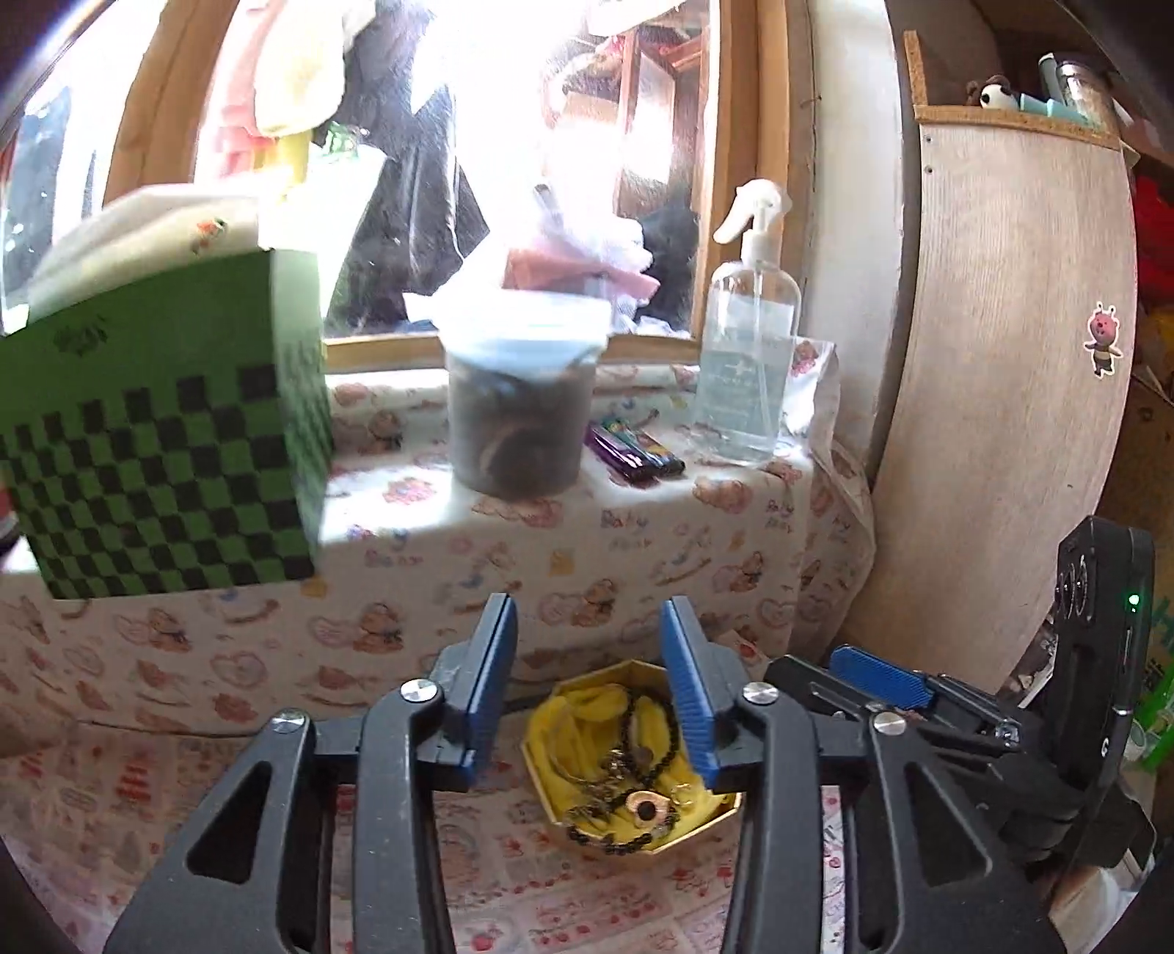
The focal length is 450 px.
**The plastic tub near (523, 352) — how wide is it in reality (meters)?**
0.076 meters or so.

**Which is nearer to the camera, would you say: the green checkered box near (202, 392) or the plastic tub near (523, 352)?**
Going with the green checkered box.

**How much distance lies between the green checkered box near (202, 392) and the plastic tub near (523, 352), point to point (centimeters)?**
About 14.5 centimeters.

